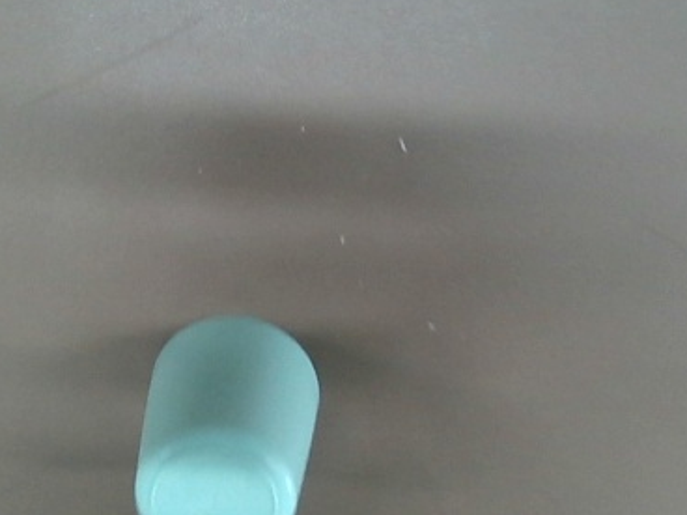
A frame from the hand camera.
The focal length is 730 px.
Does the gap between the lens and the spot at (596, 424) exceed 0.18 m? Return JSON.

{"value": true}

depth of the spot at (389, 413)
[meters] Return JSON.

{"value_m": 0.329}

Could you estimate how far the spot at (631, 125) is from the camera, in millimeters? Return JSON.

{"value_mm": 297}

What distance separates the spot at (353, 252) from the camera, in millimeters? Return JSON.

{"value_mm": 306}

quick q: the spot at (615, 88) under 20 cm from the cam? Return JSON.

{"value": false}

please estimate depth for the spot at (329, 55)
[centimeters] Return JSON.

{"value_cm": 28.2}

